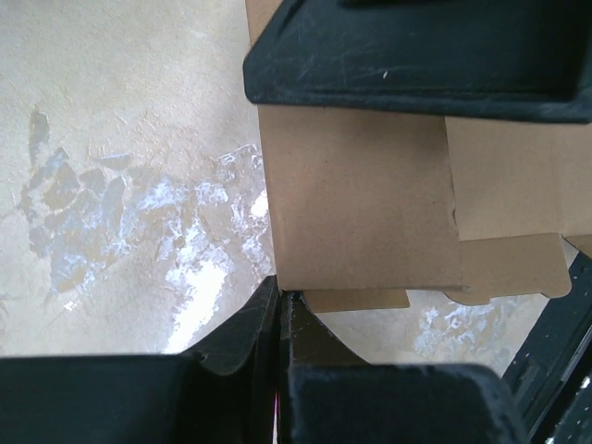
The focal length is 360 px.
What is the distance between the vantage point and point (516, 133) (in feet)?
0.68

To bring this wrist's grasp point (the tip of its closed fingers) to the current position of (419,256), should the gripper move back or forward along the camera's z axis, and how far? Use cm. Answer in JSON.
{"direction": "back", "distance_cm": 3.1}

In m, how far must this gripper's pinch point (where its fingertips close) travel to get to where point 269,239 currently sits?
0.08

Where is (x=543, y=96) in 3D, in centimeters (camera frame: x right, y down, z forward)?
(4.3, -2.3, 6.3)

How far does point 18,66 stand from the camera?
228mm

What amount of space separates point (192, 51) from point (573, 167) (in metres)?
0.24

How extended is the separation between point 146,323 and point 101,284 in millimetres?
38

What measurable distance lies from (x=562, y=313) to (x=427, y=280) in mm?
162

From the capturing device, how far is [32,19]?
22.8 cm

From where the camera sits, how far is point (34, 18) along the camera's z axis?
0.747ft

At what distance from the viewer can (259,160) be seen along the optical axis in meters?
0.22

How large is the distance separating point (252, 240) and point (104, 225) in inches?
3.71

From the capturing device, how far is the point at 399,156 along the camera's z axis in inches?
4.62

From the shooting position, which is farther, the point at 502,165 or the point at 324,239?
the point at 502,165

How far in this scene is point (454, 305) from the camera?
22.1cm

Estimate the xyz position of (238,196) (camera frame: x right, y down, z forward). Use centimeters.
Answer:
(-4.0, -1.8, 22.4)

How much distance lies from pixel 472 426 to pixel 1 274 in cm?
28.8

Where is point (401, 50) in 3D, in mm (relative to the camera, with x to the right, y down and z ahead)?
(22, -38, 78)

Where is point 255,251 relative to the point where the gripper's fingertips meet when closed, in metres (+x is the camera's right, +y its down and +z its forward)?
(-0.020, -0.008, 0.076)

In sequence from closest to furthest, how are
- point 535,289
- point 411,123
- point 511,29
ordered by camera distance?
point 511,29 → point 411,123 → point 535,289

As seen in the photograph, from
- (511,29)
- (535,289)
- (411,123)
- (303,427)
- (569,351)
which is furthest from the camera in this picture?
(569,351)

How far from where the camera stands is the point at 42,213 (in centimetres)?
22.8

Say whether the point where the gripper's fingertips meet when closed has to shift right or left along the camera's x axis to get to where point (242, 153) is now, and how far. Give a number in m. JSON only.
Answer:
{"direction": "left", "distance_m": 0.029}

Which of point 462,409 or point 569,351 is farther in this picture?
point 569,351

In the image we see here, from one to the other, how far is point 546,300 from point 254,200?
190 mm

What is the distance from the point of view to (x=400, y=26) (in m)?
0.08

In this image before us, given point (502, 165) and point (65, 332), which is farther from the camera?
point (65, 332)
